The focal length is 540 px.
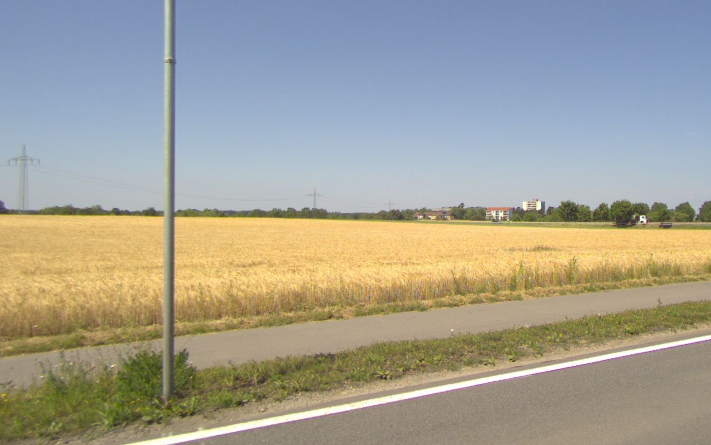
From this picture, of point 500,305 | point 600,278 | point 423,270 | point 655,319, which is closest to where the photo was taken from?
point 655,319

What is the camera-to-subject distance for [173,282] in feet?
38.4

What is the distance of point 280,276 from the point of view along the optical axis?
41.0 feet

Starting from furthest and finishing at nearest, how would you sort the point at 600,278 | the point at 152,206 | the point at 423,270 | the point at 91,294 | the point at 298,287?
the point at 600,278 → the point at 423,270 → the point at 298,287 → the point at 91,294 → the point at 152,206

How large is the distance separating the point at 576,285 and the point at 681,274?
5.45 meters

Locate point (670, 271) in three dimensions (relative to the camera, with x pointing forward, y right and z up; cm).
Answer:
(1809, 1130, -171)

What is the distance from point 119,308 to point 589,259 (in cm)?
1341

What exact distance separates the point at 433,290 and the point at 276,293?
4.12m

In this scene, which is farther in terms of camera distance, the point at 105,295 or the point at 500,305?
the point at 500,305

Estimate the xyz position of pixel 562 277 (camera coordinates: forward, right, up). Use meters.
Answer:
(16.08, 6.44, -1.66)

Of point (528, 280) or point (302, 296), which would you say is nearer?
point (302, 296)

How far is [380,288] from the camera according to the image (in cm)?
1327

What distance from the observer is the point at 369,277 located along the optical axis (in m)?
13.3

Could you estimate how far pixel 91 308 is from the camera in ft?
35.7

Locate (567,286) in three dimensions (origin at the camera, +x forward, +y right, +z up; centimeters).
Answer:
(1456, 598, -175)

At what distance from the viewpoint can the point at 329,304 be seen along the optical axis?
39.8ft

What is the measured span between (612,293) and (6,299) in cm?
1299

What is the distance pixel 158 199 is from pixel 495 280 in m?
12.1

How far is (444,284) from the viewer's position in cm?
1421

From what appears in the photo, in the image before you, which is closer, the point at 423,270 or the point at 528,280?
the point at 423,270

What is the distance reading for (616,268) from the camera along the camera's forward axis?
17159 millimetres

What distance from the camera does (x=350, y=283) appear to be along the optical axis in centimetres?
1304

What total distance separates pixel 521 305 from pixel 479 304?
94 centimetres
